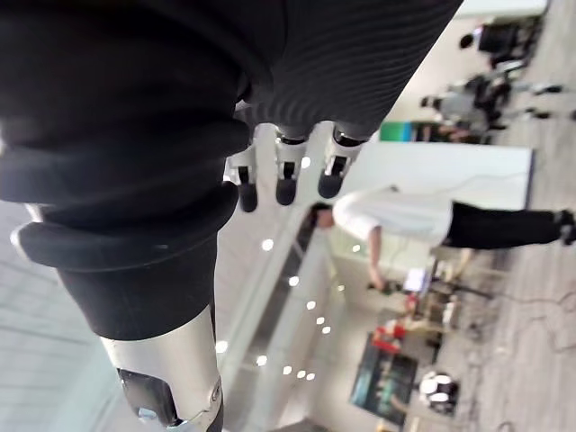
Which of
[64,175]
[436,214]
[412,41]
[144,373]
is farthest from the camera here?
[436,214]

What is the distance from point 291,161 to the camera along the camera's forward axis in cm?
16.8

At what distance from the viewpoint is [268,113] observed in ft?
0.341

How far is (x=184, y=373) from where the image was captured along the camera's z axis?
0.496ft

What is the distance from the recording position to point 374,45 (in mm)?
68

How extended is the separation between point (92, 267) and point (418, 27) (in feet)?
0.307

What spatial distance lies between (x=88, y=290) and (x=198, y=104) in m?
0.057

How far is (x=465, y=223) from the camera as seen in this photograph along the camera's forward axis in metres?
1.295

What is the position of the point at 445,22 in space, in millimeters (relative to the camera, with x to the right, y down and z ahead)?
(52, -64, 84)

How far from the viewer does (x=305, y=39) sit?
0.221 feet

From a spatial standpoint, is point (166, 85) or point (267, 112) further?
point (267, 112)

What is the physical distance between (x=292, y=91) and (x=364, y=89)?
0.077ft

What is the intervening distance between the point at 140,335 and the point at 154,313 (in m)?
0.013

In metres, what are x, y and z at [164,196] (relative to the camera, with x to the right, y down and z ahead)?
(-0.026, -0.007, 0.060)

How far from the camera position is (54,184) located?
49 mm

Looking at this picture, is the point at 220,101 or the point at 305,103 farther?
the point at 305,103

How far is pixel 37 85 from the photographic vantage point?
1.52 inches

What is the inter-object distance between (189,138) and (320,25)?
1.61 inches

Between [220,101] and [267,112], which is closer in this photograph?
[220,101]

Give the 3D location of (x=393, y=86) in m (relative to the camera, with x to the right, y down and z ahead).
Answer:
(0.039, -0.048, 0.093)

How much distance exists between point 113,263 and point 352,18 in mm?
78

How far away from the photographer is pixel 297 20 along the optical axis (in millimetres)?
60

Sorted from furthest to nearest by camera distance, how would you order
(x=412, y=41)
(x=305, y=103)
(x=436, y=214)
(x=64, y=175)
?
(x=436, y=214) → (x=305, y=103) → (x=412, y=41) → (x=64, y=175)
